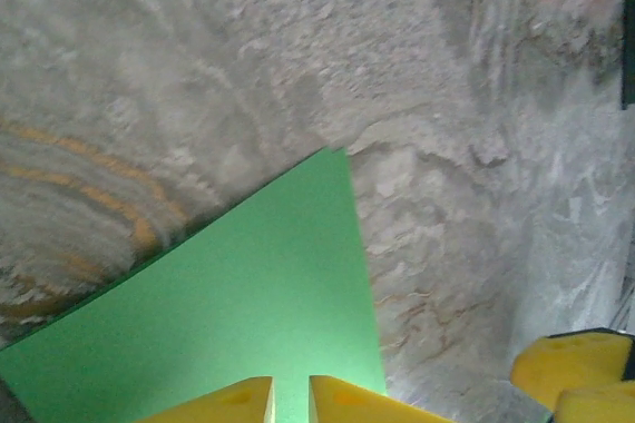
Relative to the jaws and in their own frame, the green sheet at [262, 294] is 0.8cm left, 0.6cm up and 3.2cm forward.
